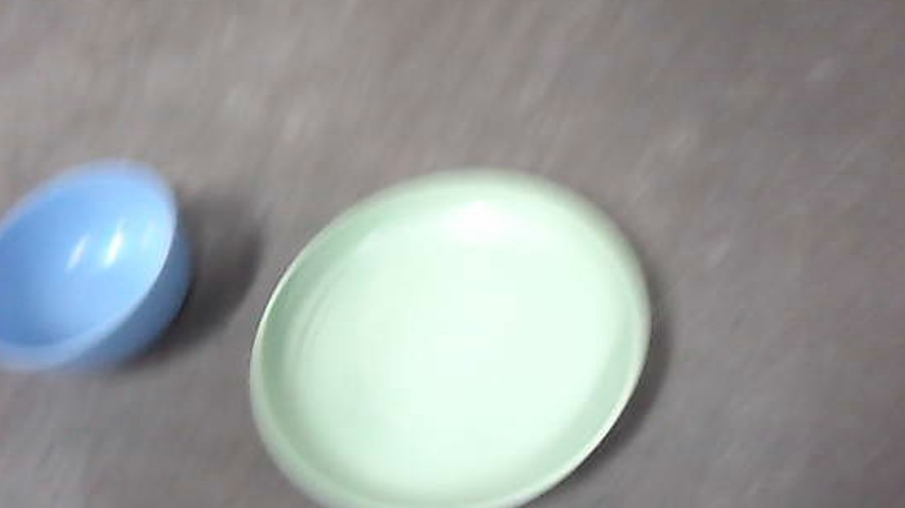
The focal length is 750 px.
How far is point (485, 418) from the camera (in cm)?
37.0
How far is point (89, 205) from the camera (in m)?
0.471
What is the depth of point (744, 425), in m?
0.339
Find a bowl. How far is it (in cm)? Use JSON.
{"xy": [79, 267], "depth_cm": 47.8}
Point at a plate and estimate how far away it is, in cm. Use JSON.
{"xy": [454, 342], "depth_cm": 39.6}
